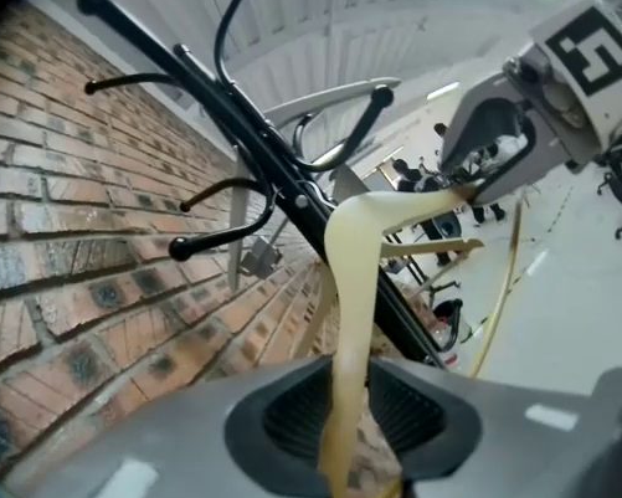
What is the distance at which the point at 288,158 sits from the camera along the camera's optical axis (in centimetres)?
18.7

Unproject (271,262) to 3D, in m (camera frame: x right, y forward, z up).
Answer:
(-0.058, 0.276, -0.019)

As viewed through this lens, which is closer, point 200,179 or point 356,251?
point 356,251

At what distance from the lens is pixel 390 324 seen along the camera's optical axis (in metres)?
0.18

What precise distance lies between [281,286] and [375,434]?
21.66 inches

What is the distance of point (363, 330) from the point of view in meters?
0.10

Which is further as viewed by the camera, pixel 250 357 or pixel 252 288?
pixel 252 288

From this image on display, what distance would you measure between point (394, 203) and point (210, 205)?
24.98 inches

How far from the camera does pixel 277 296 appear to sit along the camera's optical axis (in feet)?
1.88

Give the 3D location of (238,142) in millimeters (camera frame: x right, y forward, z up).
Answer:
(-80, 191, 115)

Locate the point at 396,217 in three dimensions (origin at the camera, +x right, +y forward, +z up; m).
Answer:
(0.062, 0.128, 0.024)

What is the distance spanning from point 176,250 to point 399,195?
0.612 ft

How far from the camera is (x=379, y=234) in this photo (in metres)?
0.12

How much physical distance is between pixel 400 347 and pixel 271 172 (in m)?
0.24

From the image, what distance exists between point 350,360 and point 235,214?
0.780 ft

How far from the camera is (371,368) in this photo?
85mm

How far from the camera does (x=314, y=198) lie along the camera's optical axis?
18.4 cm

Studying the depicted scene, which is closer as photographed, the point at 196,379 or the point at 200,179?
the point at 196,379

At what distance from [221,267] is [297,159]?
332 mm

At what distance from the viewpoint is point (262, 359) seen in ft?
1.02

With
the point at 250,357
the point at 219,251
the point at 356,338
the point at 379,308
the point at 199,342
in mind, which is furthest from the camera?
the point at 219,251

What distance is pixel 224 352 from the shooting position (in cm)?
25.8

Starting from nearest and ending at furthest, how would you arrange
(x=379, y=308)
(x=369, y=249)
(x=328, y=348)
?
(x=369, y=249) < (x=379, y=308) < (x=328, y=348)
